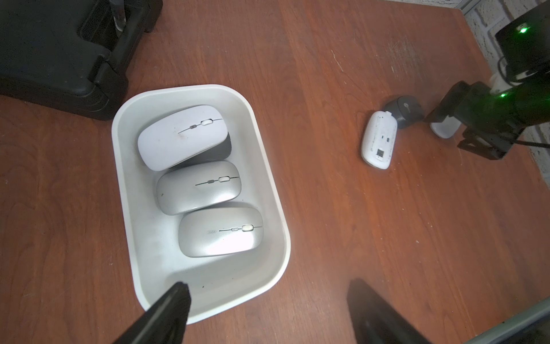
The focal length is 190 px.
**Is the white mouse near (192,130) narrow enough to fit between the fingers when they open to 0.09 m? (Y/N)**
Y

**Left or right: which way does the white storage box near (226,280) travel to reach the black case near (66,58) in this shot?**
left

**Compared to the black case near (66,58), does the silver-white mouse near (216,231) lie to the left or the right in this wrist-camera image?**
right

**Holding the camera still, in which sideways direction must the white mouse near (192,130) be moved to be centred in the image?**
right

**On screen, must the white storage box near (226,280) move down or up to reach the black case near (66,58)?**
up

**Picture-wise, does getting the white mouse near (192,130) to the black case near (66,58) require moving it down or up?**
up

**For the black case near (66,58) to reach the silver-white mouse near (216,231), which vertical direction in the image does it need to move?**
down

